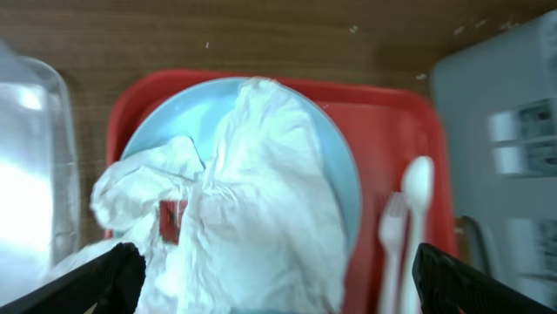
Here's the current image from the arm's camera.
Q1. does point (348, 181) sit closer to the lens than point (403, 165) does
A1. Yes

Q2. Work out how far point (446, 220) is from the camera's viewpoint. (in mm) Just the number.
A2. 271

Q3. Point (58, 253) — depth? (in mm) Just the number.
A3. 178

Q4. What's the distance between point (403, 165) and point (353, 133)? (in mm) Just the number.
A4. 62

Q5. From point (58, 253), how far is point (348, 181)? (in mm) Just the number.
A5. 212

Q6. Estimate the camera's range to point (97, 123). (in mm) Just the number.
A6. 199

Q7. depth of point (353, 133)
(in mm) Just the number.
A7. 264

